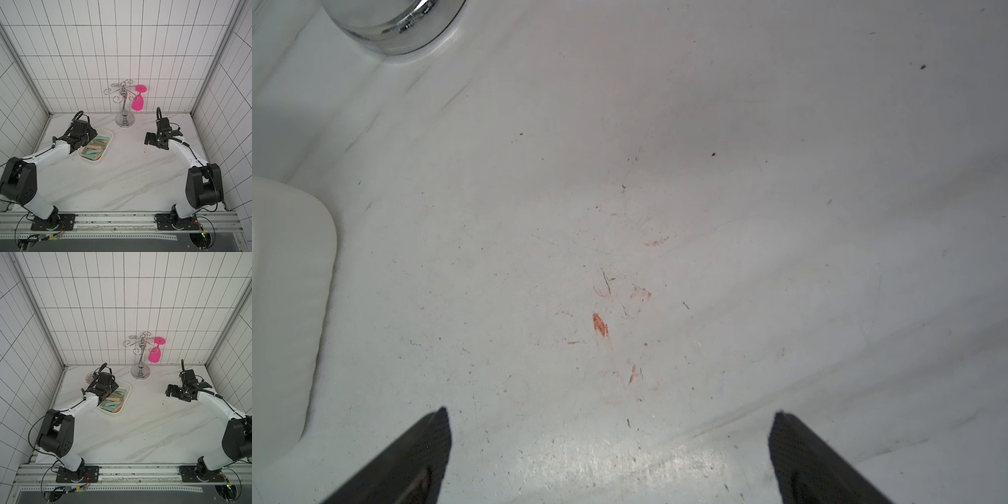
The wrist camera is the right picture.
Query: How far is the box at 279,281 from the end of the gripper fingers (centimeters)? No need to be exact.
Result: 28 cm
